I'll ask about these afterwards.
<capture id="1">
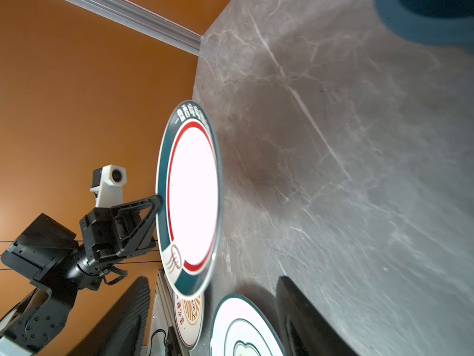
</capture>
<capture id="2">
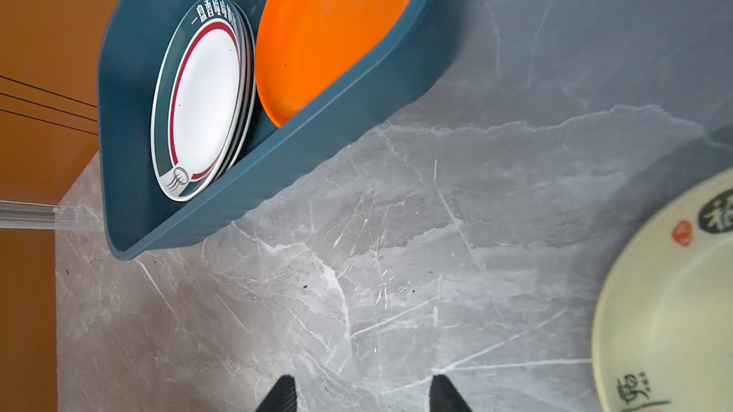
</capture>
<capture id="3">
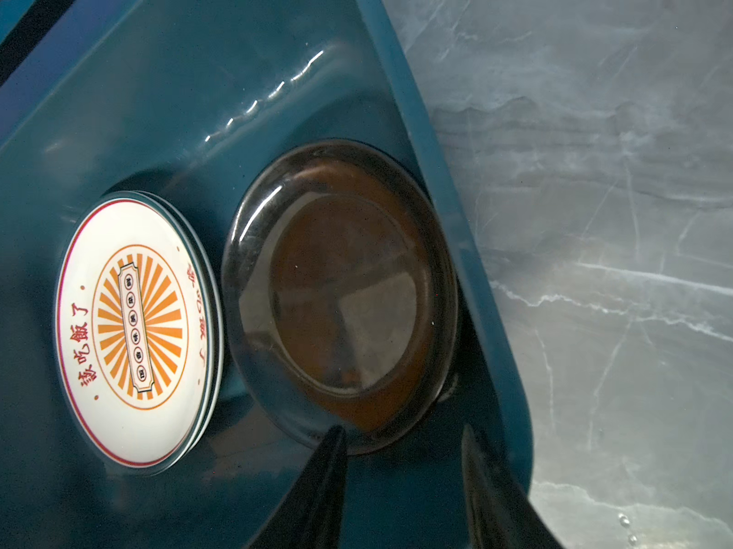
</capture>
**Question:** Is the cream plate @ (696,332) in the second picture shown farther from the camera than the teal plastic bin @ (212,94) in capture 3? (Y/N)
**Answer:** N

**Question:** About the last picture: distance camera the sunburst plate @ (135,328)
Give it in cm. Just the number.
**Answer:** 22.4

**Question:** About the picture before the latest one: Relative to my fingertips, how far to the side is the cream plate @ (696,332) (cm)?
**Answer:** 13.5 right

